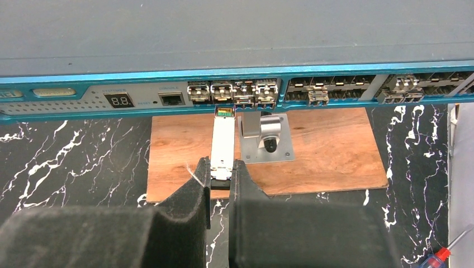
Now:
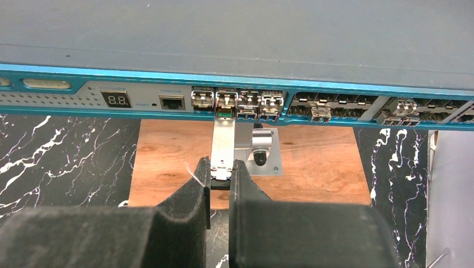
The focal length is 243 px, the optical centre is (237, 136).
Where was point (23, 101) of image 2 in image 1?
[37, 109]
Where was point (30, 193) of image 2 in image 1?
[57, 192]
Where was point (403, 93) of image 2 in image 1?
[402, 69]
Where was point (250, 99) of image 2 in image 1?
[244, 89]
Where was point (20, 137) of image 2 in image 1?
[43, 141]
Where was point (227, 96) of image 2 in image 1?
[222, 88]
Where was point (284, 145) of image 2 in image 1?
[294, 130]
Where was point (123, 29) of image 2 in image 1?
[118, 31]
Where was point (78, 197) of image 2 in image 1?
[100, 193]
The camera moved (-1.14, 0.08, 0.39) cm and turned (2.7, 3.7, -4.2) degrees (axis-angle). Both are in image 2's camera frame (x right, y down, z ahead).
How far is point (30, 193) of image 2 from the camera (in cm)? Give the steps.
Same point in image 1: (57, 192)
Lens distortion: small
With the camera's turn undone = (57, 192) rotated by (-2.7, -3.7, 4.2) degrees = (25, 193)
Disparity in x = 25 − 30 = -5 px, too small to triangulate
Depth ≈ 40.0 cm
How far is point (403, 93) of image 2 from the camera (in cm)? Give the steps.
Same point in image 1: (402, 69)
Lens distortion: small
With the camera's turn undone = (402, 69) rotated by (-2.7, -3.7, 4.2) degrees = (382, 95)
Disparity in x = 382 − 403 = -21 px
Pixels from centre = 382 − 237 = 145 px
Depth = (focal length × move right − pixels from centre × move ahead) ÷ disparity = (243 × (-1.14) − 145 × 0.39) ÷ (-21) = (-277.02 − 56.55) ÷ (-21) = -333.57 ÷ (-21) = 15.9 cm
